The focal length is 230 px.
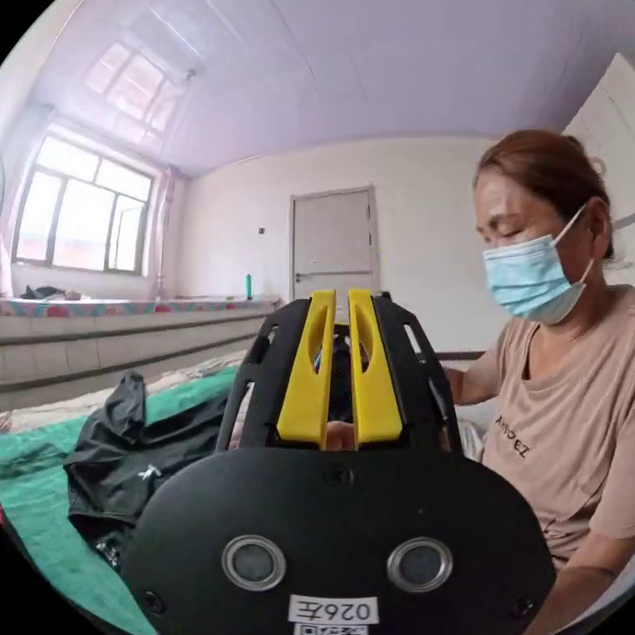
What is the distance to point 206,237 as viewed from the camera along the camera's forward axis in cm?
360.4

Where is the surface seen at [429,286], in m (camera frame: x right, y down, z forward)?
(1.345, -0.366, 2.595)

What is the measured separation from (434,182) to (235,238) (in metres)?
2.973

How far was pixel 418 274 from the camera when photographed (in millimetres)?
2620

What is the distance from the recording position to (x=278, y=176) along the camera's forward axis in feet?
10.277

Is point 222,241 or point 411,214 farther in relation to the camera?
point 222,241

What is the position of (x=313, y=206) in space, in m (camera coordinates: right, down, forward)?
(-0.077, -1.502, 2.966)

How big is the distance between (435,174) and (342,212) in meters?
1.327

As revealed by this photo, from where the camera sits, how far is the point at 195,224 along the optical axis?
367.4cm

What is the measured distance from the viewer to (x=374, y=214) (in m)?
2.705

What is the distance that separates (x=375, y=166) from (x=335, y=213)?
0.848 metres

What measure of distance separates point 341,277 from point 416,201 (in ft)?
4.512

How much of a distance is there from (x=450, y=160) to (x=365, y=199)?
128.9cm

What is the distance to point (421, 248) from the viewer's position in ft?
8.393

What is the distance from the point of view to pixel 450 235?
7.921 feet

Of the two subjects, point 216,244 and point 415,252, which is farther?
point 216,244

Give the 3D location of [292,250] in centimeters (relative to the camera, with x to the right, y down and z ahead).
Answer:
(-36.1, -91.3, 313.4)

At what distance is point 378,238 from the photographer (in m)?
2.725

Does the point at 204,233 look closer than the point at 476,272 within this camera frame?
No

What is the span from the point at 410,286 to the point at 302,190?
1.995 meters

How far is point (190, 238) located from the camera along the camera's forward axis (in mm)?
3722
